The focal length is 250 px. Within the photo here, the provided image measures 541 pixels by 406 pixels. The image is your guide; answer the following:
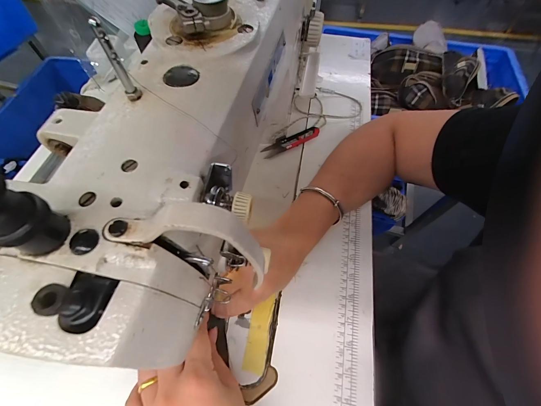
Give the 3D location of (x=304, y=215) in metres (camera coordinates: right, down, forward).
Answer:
(0.040, 0.014, 0.298)

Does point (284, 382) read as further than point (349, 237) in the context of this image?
No

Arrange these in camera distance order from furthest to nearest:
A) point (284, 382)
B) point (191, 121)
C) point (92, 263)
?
point (284, 382) > point (191, 121) > point (92, 263)

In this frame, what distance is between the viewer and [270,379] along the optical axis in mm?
268

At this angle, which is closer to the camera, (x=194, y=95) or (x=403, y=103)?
(x=194, y=95)

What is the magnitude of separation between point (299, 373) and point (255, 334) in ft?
0.20

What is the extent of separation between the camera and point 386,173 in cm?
34.2

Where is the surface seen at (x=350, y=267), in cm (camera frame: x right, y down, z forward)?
(10.2, 8.2, 32.6)

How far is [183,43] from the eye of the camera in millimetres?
173

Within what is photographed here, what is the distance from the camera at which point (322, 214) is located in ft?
0.98

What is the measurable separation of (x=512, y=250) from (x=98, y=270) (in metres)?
0.29

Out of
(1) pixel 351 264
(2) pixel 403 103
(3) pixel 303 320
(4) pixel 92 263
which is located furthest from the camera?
(2) pixel 403 103

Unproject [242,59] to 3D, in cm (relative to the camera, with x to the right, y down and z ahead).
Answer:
(-1.9, -10.0, 17.5)

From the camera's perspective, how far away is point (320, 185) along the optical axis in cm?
31.4

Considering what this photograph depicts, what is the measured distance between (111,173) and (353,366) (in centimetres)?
29.6

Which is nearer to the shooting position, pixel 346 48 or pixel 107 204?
pixel 107 204

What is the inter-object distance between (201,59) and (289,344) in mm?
287

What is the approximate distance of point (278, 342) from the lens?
285 mm

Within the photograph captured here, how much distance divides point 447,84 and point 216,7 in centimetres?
56.5

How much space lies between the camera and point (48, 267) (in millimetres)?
99

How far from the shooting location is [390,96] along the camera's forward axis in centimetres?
54.9

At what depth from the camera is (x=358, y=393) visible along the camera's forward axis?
262mm

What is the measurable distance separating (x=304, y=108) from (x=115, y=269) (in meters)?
0.43
